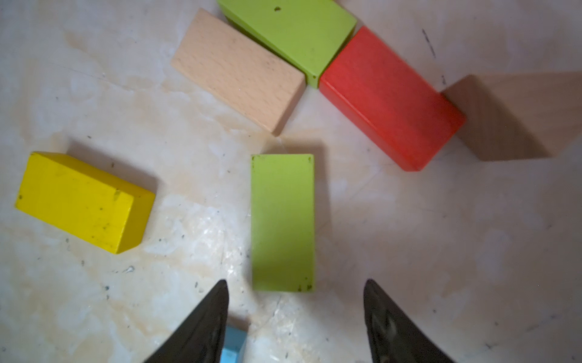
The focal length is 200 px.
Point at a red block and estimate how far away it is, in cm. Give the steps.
Pixel: (372, 86)
Opposite edges: (338, 55), (440, 148)
Size in the image = √((440 − 338)² + (148 − 55)²) = 138 px
Real size ≈ 6.0 cm
Depth = focal length × real size / size in the image = 200 × 6.0 / 138 = 8.7 cm
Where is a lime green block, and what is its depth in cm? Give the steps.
Pixel: (282, 174)
Opposite edges: (251, 223), (314, 223)
Size in the image = 314 − 251 = 63 px
Real size ≈ 3.0 cm
Depth = focal length × real size / size in the image = 200 × 3.0 / 63 = 9.5 cm
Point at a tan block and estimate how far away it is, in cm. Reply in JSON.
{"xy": [259, 85], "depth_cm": 9.6}
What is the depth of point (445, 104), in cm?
9.0
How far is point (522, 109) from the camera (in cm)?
7.4
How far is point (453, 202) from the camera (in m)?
0.10
